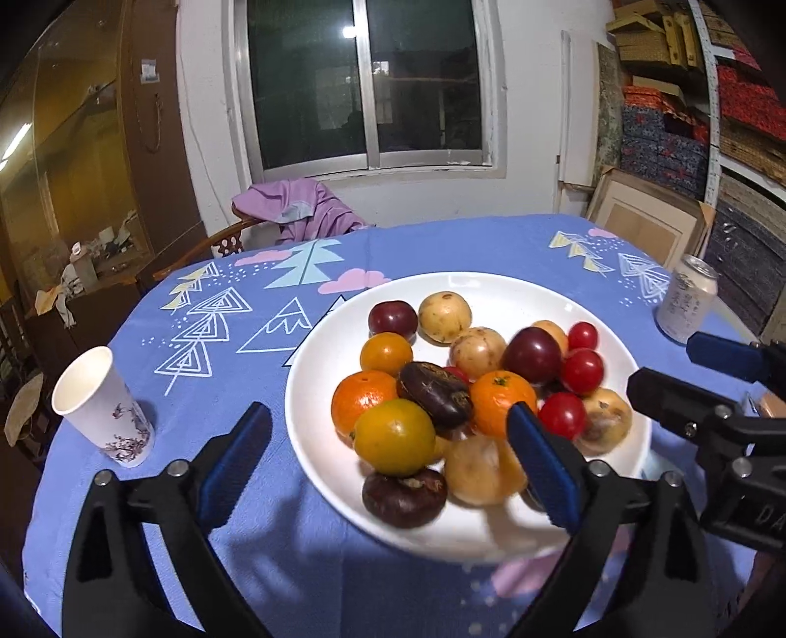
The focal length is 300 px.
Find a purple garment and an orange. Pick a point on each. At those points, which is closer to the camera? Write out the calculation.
Purple garment: at (307, 211), depth ≈ 90.2 cm
Orange: at (361, 390), depth ≈ 16.5 cm
Depths: 16.5 < 90.2
Answer: orange
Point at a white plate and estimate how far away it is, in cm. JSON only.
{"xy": [492, 535], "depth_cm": 12.0}
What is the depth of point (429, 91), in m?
1.05
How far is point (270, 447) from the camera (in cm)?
18.8
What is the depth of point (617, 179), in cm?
98.2
